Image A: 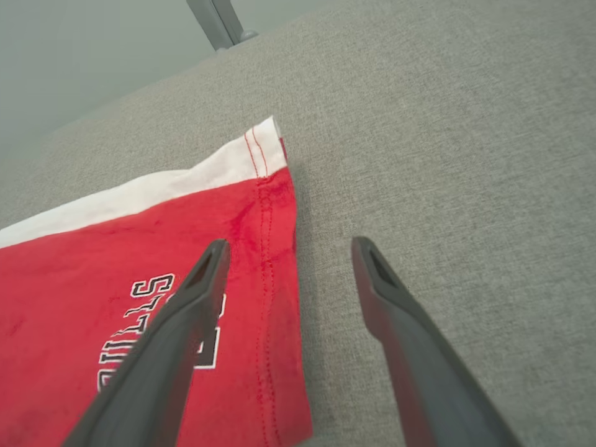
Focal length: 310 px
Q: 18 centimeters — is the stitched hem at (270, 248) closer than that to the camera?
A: yes
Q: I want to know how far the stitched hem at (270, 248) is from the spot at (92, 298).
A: A string stretched from the stitched hem at (270, 248) to the spot at (92, 298) would measure 10.6 centimeters.
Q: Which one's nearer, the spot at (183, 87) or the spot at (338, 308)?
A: Between the spot at (183, 87) and the spot at (338, 308), the one closer to the camera is the spot at (338, 308).
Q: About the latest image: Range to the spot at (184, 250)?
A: The camera sees the spot at (184, 250) at a depth of 15.2 centimeters.
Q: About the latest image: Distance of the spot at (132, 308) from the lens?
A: Measured from the camera, the spot at (132, 308) is 14.9 centimeters away.
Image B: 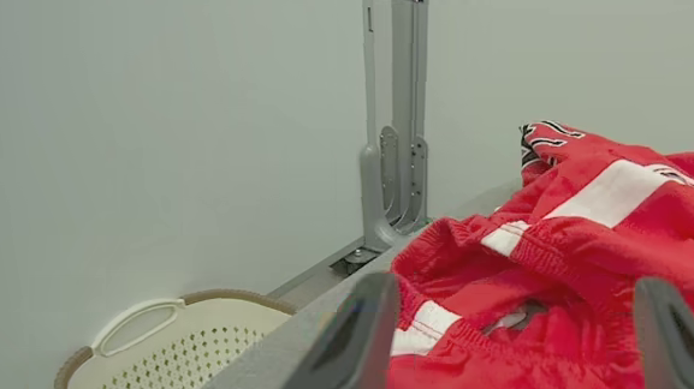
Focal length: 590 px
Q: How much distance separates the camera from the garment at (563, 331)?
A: Measured from the camera, the garment at (563, 331) is 29.4 centimeters away.
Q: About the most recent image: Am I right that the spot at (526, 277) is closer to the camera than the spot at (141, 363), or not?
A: yes
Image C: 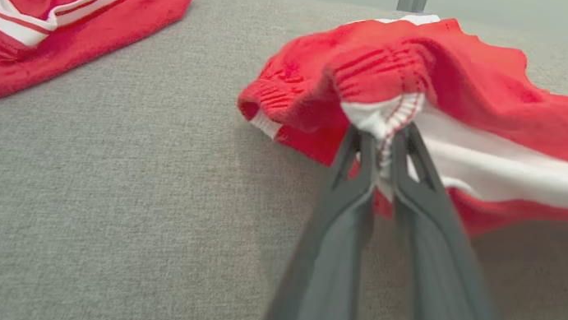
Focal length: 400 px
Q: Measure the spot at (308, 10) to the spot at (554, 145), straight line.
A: The 3D distance between the spot at (308, 10) and the spot at (554, 145) comes to 32.8 centimeters.
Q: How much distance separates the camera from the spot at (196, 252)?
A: From where the picture was taken, the spot at (196, 252) is about 20.1 centimeters away.
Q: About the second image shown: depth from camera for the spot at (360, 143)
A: The camera is separated from the spot at (360, 143) by 97.6 centimeters.
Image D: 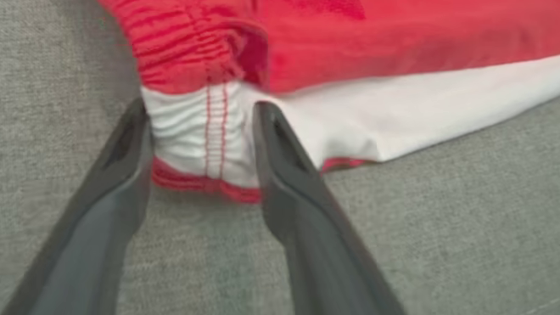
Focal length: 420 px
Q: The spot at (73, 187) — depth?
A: In this image, the depth of the spot at (73, 187) is roughly 10.2 centimeters.
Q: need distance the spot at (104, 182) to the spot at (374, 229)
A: The actual distance between the spot at (104, 182) and the spot at (374, 229) is close to 8.9 centimeters.
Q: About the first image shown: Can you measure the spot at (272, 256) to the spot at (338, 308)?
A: The distance separating the spot at (272, 256) and the spot at (338, 308) is roughly 3.7 centimeters.
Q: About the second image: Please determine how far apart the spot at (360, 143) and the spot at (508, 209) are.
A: Going straight from the spot at (360, 143) to the spot at (508, 209) covers 59.6 centimeters.
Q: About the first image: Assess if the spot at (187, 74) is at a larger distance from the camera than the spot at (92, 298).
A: yes
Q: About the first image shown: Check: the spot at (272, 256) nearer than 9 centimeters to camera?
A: no
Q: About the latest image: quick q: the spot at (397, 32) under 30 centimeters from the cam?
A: yes
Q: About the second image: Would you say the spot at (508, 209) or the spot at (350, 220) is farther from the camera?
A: Of the pair the spot at (508, 209) and the spot at (350, 220), the one farther out is the spot at (350, 220).
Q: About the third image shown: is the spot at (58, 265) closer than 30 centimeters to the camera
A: yes
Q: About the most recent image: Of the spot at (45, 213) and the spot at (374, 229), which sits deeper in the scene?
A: Comparing the spot at (374, 229) and the spot at (45, 213), the more distant object is the spot at (374, 229).
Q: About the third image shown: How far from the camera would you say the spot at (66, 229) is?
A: The distance from the camera to the spot at (66, 229) is 20.5 centimeters.
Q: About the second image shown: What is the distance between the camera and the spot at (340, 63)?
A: Looking through the camera, the spot at (340, 63) is about 89.1 centimeters away.
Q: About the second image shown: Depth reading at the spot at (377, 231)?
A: Judging by eye, the spot at (377, 231) is 102.0 centimeters from the camera.
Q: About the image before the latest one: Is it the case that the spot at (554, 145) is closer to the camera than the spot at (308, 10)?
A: yes
